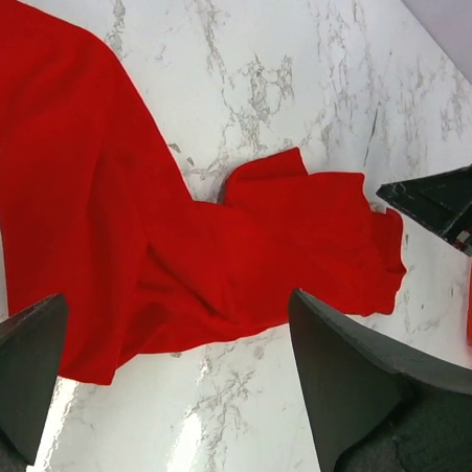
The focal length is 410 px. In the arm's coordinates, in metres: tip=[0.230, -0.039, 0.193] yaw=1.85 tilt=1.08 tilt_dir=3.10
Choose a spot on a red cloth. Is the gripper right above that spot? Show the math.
Red cloth: at (159, 271)
Spot straight below the gripper: (56, 302)
Gap right in the image ~ 0.077 m
Gap up in the image ~ 0.024 m
Image right, in the arm's axes = (cos(yaw), sin(yaw)) = (cos(1.85), sin(1.85)) = (-0.276, 0.961)
Image up, in the arm's axes = (-sin(yaw), cos(yaw)) = (-0.961, -0.276)
Move = gap right * image right + gap up * image up = 0.077 * (-0.276, 0.961) + 0.024 * (-0.961, -0.276) = (-0.044, 0.067) m
New position = tip + move = (0.230, -0.039) + (-0.044, 0.067) = (0.186, 0.028) m
Length of the move = sqrt((-0.044)**2 + 0.067**2) = 0.080 m
Lined up (within 0.02 m)? 0.080 >= 0.02, so no
